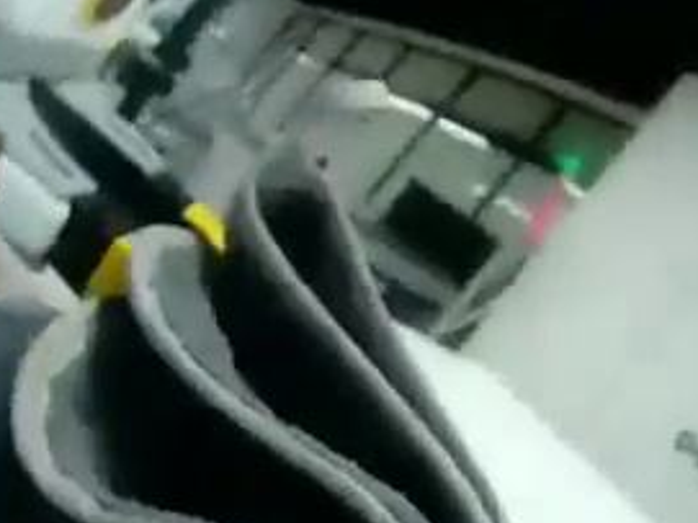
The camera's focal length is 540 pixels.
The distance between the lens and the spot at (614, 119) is 3.4 m.
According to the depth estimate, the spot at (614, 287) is 2.3 m from the camera.
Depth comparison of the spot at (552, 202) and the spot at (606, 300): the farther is the spot at (552, 202).
